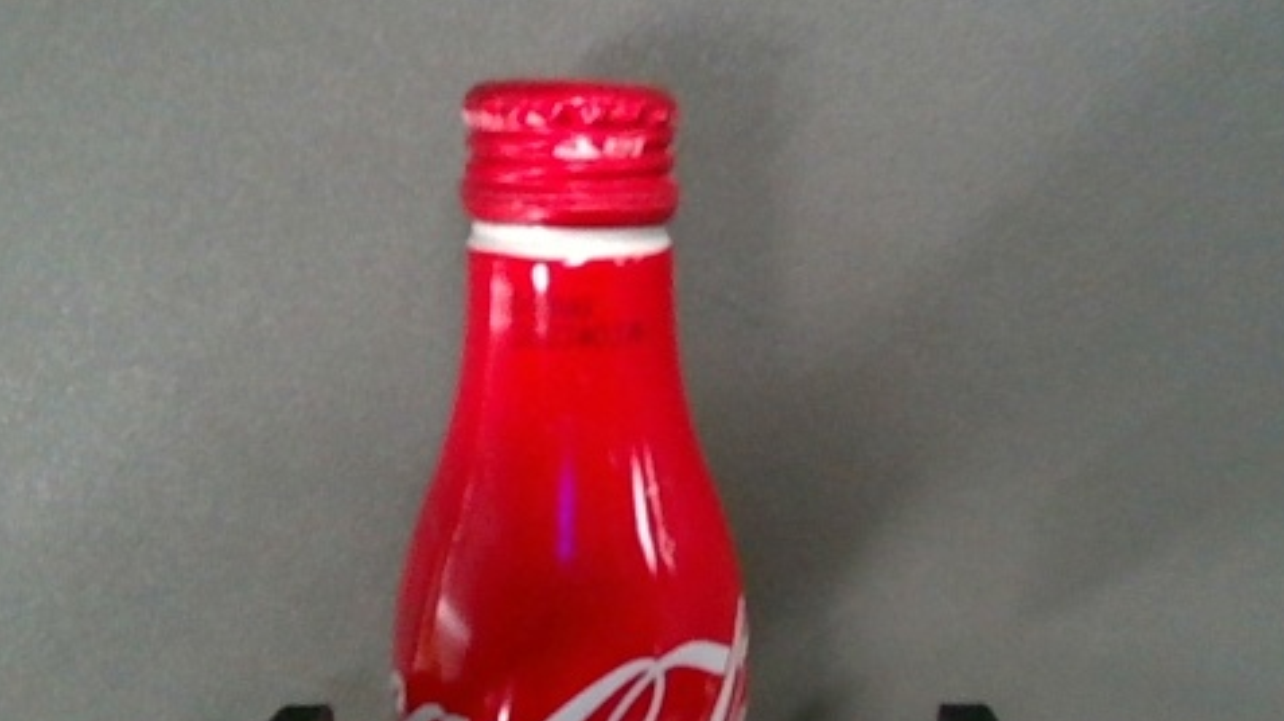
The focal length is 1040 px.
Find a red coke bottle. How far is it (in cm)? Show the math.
Position in the image: (566, 649)
Opposite edges: (413, 547), (730, 547)
Size in pixels = 730 - 413 = 317 px
Real size ~ 4.1 cm
Depth = focal length * real size / size in pixels = 1040 * 4.1 / 317 = 13.5 cm
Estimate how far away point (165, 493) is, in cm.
16.6
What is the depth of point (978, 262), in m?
0.168
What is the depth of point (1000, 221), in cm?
16.6
